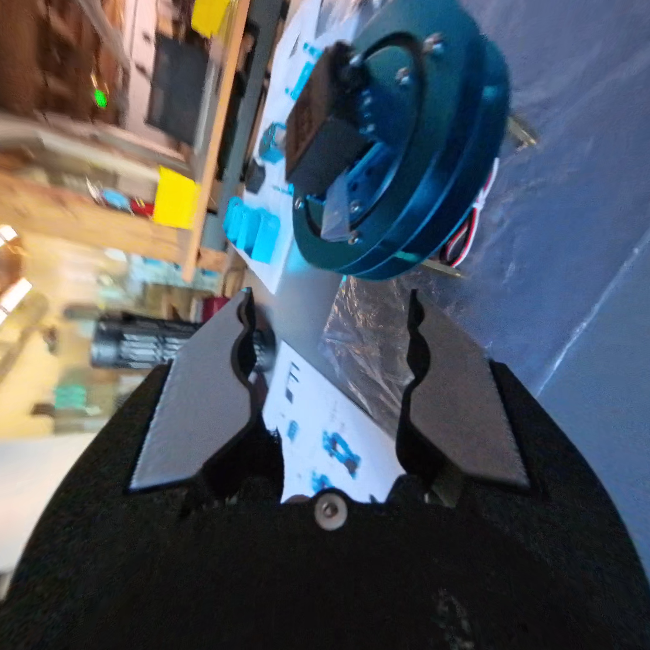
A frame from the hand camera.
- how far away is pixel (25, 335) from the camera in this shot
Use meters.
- about 3.845 meters
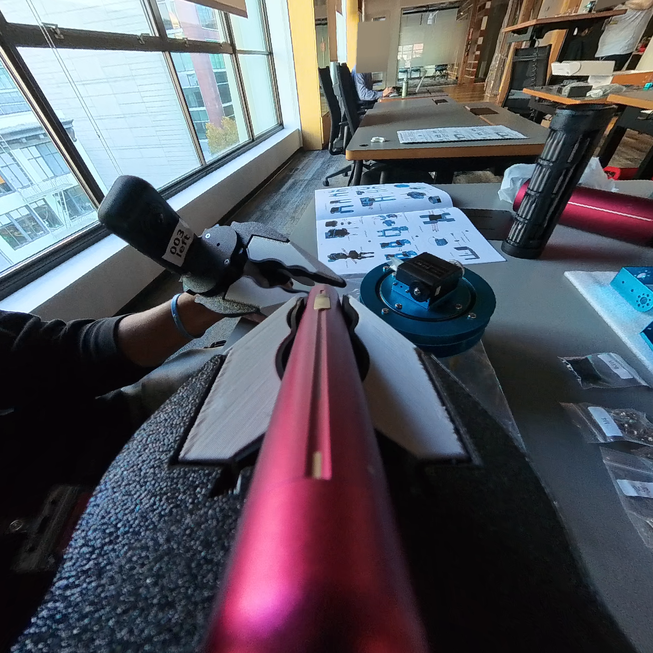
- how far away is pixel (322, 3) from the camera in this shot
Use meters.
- about 3.987 meters
